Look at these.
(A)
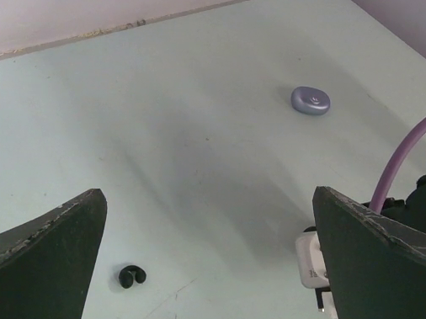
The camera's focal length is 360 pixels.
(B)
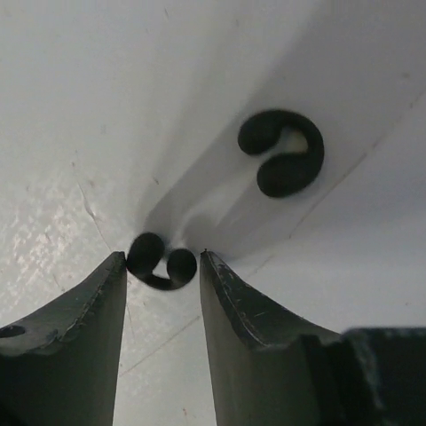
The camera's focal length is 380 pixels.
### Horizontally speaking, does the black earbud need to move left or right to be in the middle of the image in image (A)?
right

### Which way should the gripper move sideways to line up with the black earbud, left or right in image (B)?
right

